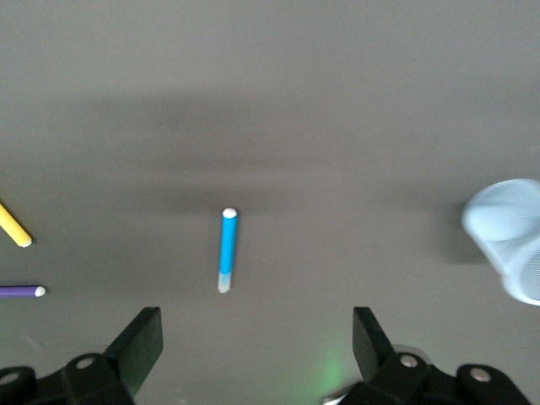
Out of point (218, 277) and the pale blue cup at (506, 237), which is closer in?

The pale blue cup at (506, 237).

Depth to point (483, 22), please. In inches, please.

Roughly 11 in.

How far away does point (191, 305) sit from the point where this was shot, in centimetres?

Roughly 49 cm.

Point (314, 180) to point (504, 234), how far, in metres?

Roughly 0.19 m.

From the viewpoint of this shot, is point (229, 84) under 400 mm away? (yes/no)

Yes.

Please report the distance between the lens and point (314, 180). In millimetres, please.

Roughly 361 mm.

